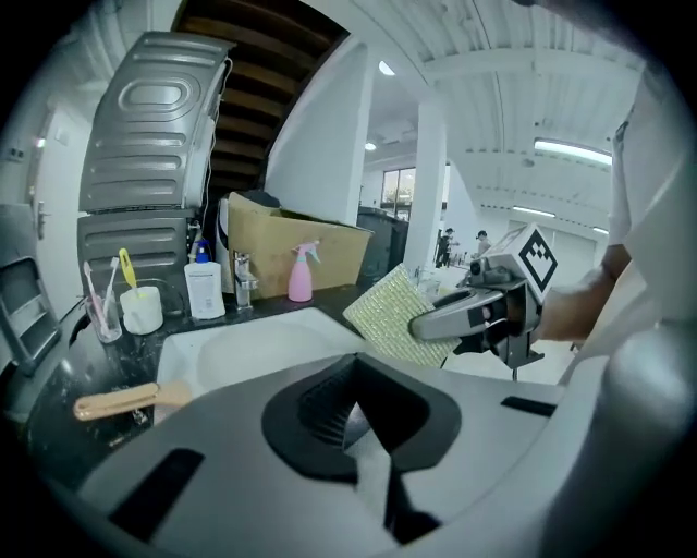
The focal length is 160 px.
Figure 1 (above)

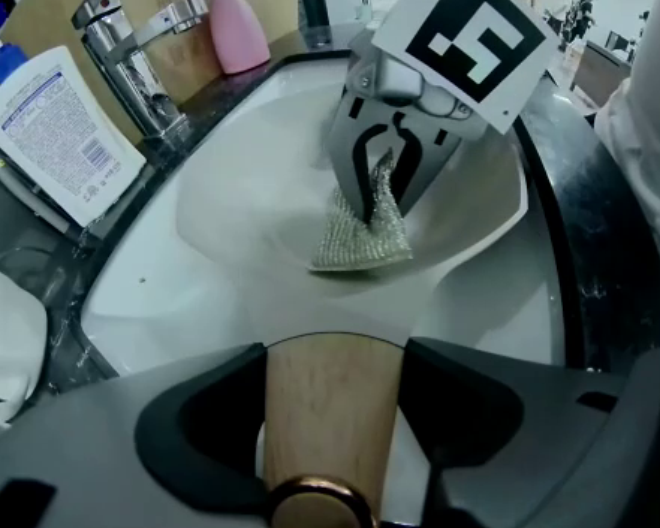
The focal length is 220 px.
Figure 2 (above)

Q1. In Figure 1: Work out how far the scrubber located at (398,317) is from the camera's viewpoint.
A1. 0.180 m from the camera.

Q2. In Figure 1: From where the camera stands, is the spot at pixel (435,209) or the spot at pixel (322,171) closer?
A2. The spot at pixel (322,171) is nearer.

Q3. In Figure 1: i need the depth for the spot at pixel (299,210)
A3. Looks like 1.340 m.

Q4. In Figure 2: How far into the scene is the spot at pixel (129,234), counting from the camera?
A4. It's 0.159 m away.

